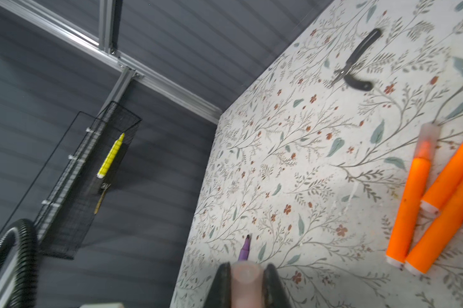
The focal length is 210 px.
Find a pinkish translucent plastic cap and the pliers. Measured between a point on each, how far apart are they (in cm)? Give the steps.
Pinkish translucent plastic cap: pixel (430, 130), depth ≈ 20.7 cm
Pliers: pixel (365, 85), depth ≈ 29.9 cm
Gap across the image ≈ 7.1 cm
Depth gap = 29.9 - 20.7 = 9.2 cm
Distance = √(gap across the image² + depth gap²) = √(7.1² + 9.2²) = 11.6 cm
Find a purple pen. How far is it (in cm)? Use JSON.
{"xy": [245, 248], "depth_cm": 39.6}
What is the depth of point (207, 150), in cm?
88.2
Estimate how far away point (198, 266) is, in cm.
55.1
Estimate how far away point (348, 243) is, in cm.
24.7
